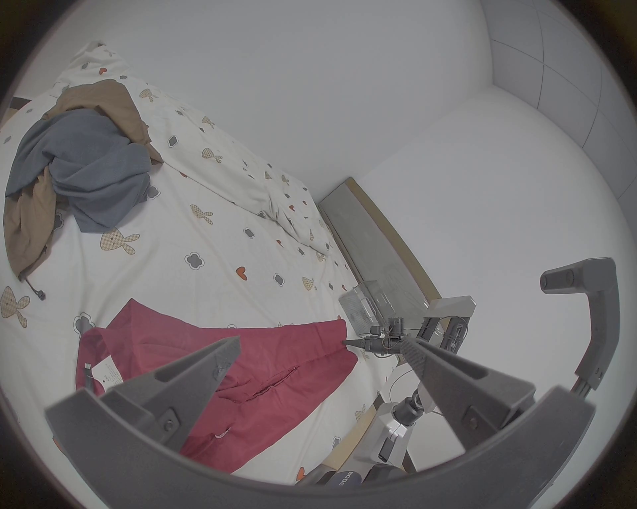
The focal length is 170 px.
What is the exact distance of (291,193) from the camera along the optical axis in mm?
1088

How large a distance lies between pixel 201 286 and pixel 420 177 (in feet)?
5.30

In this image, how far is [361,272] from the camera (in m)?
1.22

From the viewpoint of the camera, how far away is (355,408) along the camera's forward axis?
1.404ft

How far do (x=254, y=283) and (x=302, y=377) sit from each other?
0.28 m

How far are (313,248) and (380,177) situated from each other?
1.05 metres

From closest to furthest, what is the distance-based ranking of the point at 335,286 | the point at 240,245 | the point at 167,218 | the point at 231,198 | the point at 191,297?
the point at 191,297 < the point at 167,218 < the point at 240,245 < the point at 231,198 < the point at 335,286

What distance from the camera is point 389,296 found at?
1.07 metres

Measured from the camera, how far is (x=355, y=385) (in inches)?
19.67

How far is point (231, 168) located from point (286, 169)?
2.213 feet

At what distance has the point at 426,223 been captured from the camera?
3.814ft

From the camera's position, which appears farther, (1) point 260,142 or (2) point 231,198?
(1) point 260,142

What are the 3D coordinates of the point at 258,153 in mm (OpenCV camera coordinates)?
(-381, -651, 965)

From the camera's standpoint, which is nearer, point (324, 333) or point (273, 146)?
point (324, 333)

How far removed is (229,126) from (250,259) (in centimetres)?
82.1

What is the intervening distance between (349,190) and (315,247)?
0.82m

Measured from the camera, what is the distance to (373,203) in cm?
136.6

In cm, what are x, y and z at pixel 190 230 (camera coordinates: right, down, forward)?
(-32.8, -6.5, 37.8)

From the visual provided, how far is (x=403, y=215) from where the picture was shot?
4.184 ft

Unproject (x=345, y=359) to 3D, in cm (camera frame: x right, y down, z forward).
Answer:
(9.2, 35.0, 52.1)

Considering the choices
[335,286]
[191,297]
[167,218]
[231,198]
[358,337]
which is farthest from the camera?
[335,286]

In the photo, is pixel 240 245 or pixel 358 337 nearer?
pixel 240 245

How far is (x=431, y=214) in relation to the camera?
3.796 ft
